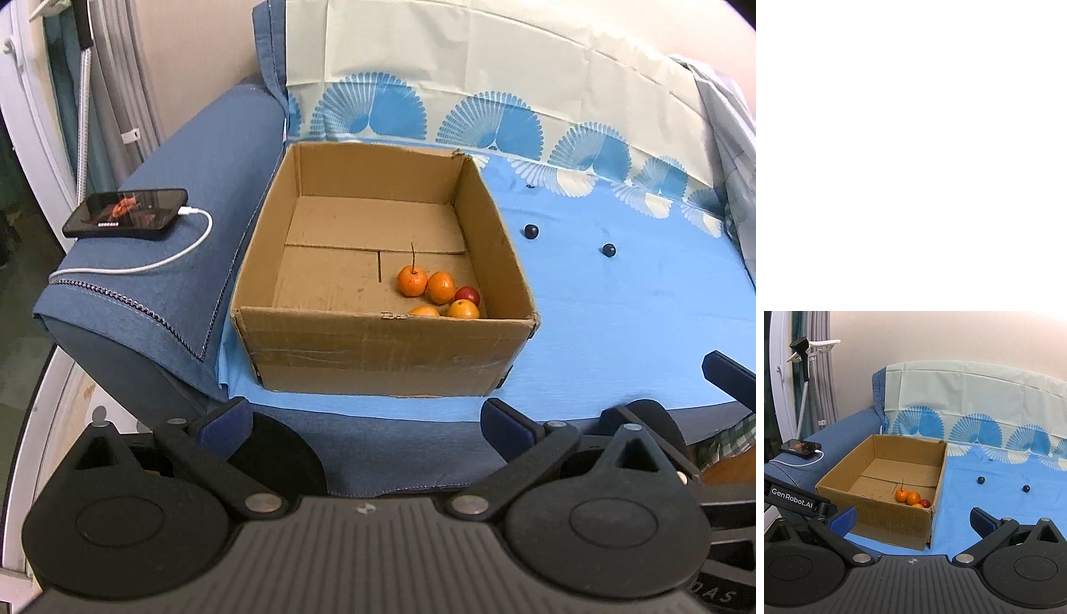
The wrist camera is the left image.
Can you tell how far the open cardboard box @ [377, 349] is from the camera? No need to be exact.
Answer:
32 centimeters
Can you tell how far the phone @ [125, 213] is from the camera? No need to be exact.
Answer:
31 centimeters
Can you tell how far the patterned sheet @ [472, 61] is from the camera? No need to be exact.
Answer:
60 centimeters
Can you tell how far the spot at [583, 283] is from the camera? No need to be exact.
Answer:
51 centimeters
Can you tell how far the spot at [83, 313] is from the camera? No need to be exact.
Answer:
24 centimeters
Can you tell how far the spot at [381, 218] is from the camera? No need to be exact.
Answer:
54 centimeters
